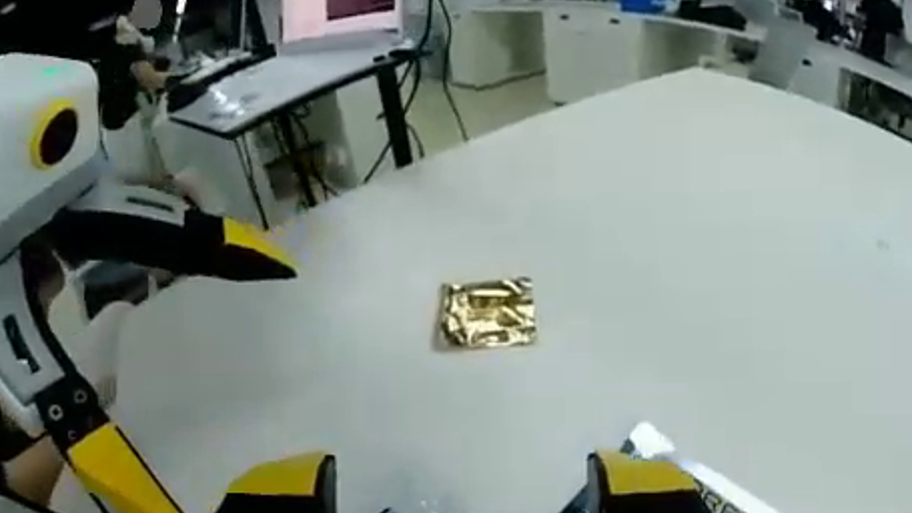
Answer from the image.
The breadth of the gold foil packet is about sixty-two millimetres.
